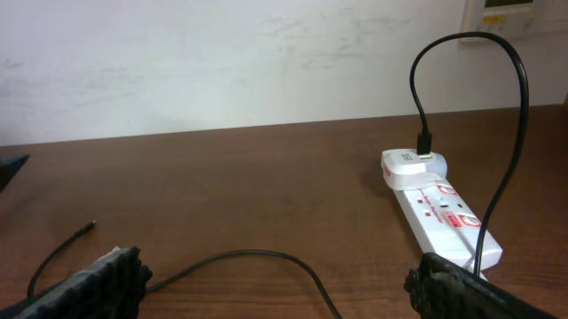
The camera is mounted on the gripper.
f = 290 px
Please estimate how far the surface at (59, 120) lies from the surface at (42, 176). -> 17.1 centimetres
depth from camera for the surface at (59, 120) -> 62.5 centimetres
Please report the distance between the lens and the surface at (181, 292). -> 28.3 centimetres
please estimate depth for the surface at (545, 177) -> 39.1 centimetres
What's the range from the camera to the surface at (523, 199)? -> 35.6 centimetres
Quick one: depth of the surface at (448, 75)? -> 56.6 centimetres
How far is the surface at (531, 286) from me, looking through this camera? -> 25.7 centimetres
